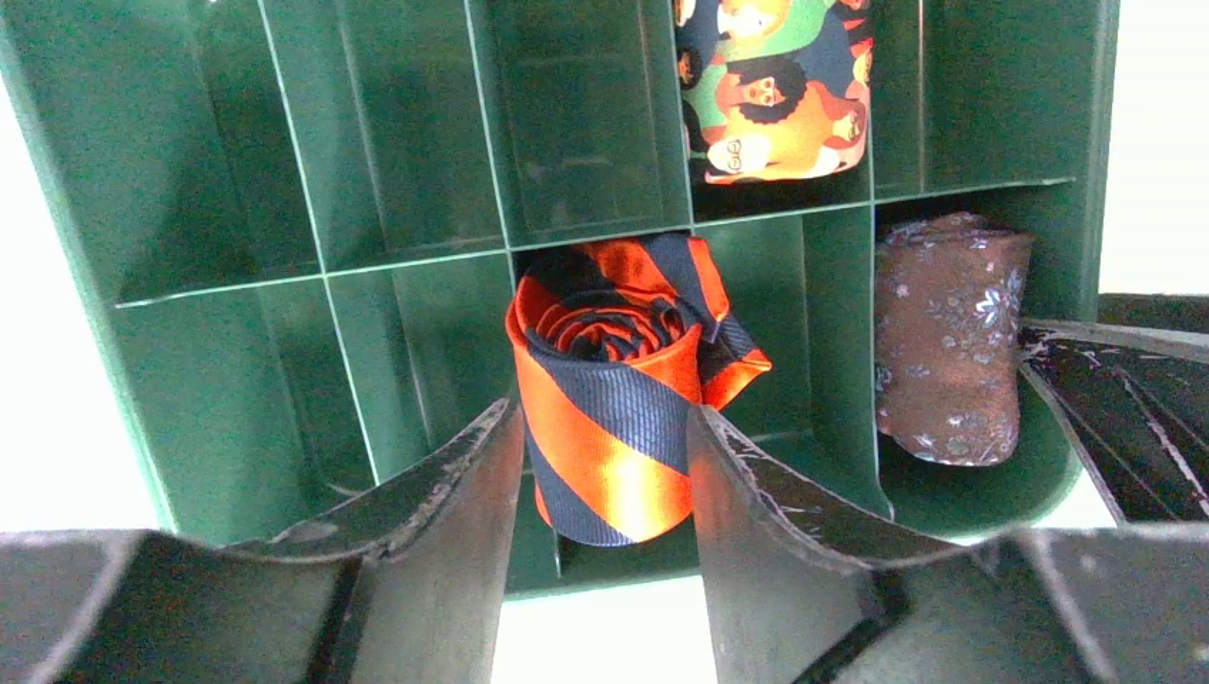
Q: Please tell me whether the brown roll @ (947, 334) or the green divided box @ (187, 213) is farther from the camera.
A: green divided box
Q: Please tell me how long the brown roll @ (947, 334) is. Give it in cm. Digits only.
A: 8.4
